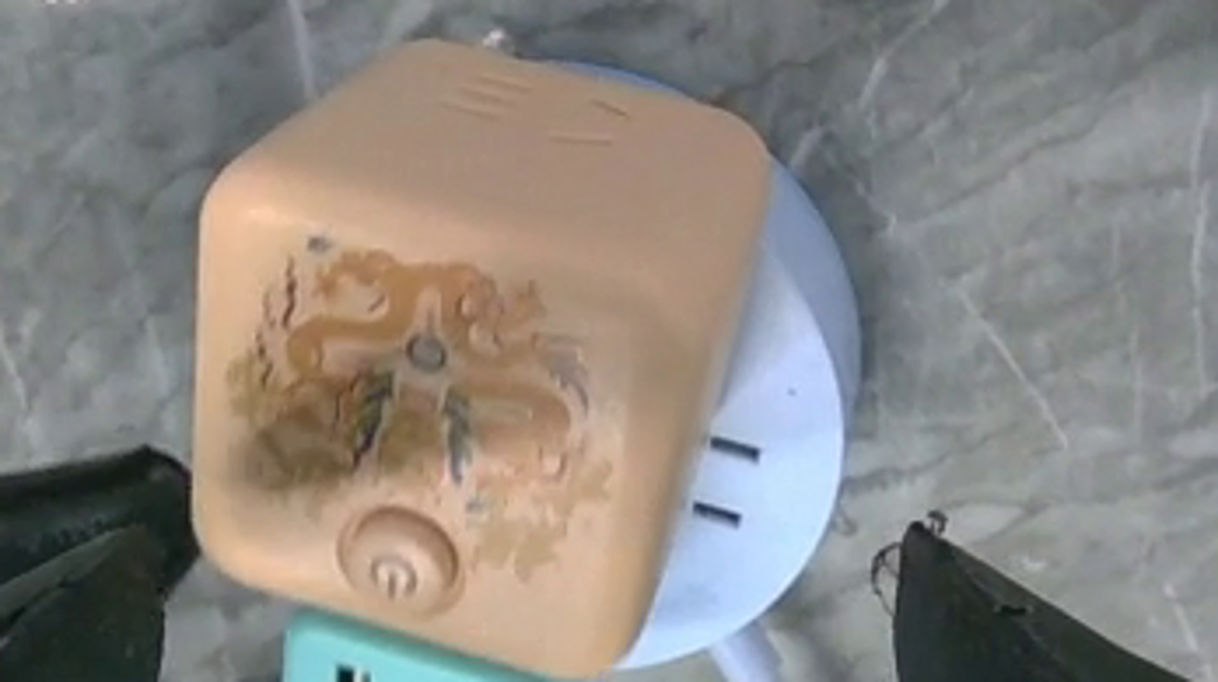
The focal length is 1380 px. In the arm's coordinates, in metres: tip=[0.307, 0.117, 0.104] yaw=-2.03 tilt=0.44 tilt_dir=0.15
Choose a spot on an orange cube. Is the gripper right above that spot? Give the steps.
Orange cube: at (477, 354)
Going straight down, the gripper lands at: (534, 542)
Error right in the image ≈ -0.007 m
Error up in the image ≈ 0.022 m
Image right, in the arm's axes = (cos(yaw), sin(yaw)) = (cos(-2.03), sin(-2.03)) = (-0.443, -0.896)
Image up, in the arm's axes = (-sin(yaw), cos(yaw)) = (0.896, -0.443)
Move = error right * image right + error up * image up = -0.007 * (-0.443, -0.896) + 0.022 * (0.896, -0.443) = (0.023, -0.003) m
New position = tip + move = (0.307, 0.117) + (0.023, -0.003) = (0.330, 0.114) m
Distance to move = sqrt(0.023^2 + (-0.003)^2) = 0.023 m
Lined up (within 0.02 m)? 0.023 >= 0.02, so no
